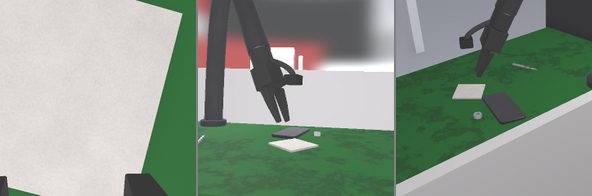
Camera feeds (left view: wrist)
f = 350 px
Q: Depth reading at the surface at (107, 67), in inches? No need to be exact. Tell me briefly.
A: 5 inches, roughly.
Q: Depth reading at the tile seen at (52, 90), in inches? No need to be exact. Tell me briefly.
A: 5 inches, roughly.
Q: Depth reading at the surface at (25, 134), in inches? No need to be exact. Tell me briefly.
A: 5 inches, roughly.
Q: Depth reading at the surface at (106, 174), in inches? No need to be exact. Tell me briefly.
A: 5 inches, roughly.
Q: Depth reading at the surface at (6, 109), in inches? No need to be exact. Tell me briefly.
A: 5 inches, roughly.
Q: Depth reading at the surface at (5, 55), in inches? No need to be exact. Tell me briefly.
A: 5 inches, roughly.
